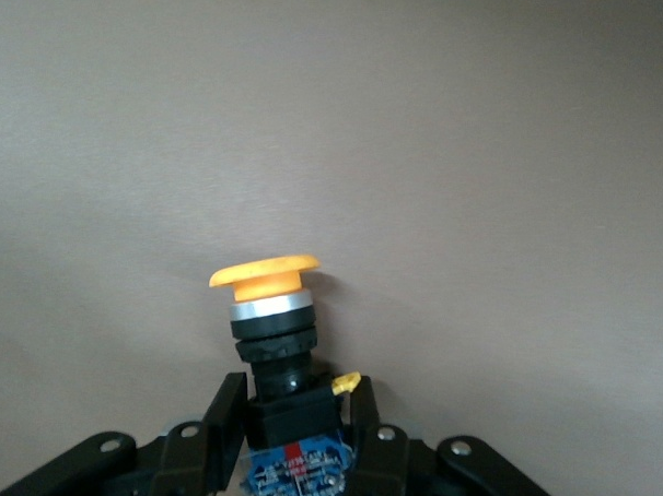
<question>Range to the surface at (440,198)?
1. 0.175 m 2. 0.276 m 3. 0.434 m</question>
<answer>1. 0.175 m</answer>
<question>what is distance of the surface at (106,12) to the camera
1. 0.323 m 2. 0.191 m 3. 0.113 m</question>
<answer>2. 0.191 m</answer>
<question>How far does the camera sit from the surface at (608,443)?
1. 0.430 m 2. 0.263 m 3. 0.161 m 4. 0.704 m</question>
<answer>3. 0.161 m</answer>
